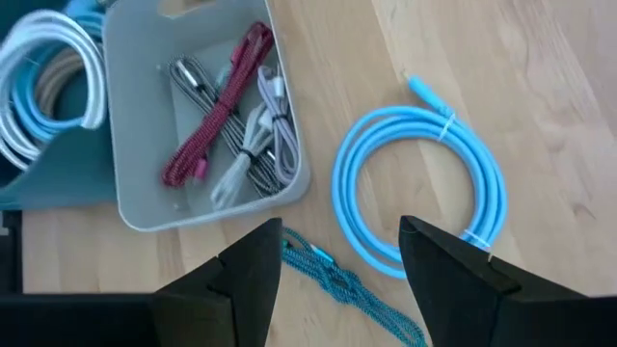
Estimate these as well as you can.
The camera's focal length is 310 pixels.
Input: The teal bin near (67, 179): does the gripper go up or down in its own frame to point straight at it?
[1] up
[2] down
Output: [2]
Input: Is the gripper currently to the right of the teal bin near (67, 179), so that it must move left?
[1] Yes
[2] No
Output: [1]
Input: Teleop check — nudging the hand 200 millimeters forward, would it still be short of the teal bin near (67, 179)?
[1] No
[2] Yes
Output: [1]
